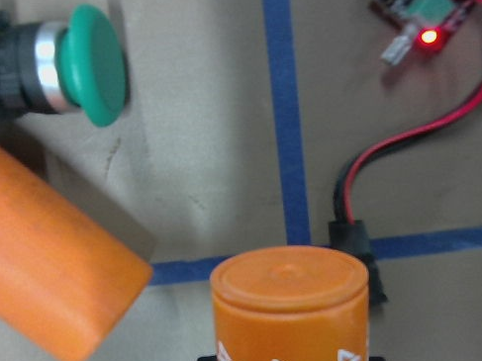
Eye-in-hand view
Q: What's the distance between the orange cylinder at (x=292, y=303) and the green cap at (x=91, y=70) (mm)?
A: 98 mm
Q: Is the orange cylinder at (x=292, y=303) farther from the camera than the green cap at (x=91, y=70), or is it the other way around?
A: the green cap
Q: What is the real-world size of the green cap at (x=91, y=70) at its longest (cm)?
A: 3.8 cm
